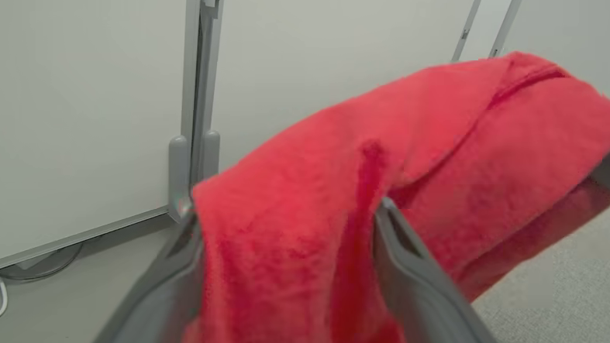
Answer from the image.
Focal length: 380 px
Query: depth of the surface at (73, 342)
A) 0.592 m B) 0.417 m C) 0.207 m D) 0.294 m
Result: A
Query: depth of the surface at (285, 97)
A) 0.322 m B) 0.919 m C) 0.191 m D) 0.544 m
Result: B
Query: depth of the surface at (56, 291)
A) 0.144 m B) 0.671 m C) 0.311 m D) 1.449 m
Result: B
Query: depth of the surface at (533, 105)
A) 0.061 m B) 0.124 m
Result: B
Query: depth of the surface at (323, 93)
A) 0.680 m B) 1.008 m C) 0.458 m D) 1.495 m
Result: B
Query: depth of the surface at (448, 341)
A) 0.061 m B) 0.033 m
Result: A
